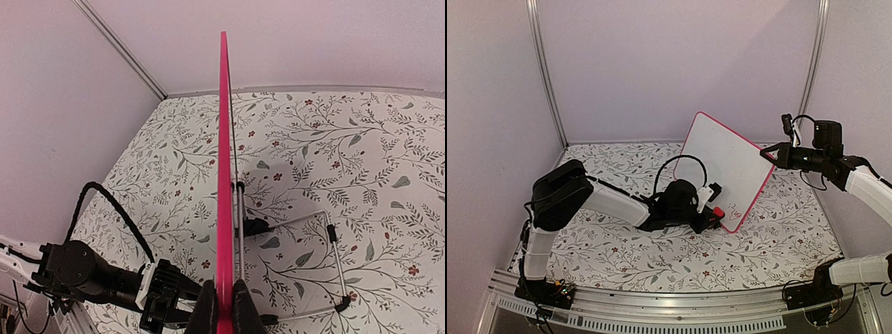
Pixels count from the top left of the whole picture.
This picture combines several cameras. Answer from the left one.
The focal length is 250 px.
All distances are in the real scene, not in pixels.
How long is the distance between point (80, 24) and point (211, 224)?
80.8 centimetres

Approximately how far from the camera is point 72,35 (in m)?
0.667

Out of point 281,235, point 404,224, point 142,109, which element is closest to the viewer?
point 404,224

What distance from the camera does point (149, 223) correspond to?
1.784 feet

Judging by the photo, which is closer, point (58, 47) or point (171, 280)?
point (171, 280)

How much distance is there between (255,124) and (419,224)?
39.5 cm

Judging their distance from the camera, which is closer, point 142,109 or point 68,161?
point 68,161

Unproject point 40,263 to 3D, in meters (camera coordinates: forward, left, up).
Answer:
(0.264, 0.255, -0.136)

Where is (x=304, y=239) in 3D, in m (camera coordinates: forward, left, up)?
(0.345, -0.123, -0.109)

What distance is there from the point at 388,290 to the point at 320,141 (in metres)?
0.284

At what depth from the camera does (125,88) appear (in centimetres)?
85.9

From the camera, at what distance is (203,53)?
64.9 cm

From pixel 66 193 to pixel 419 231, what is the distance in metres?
0.958

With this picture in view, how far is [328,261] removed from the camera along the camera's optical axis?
307 millimetres

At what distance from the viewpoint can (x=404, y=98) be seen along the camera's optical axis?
0.375 meters

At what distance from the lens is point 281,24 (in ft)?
1.460

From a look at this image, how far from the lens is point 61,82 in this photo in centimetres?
68.1
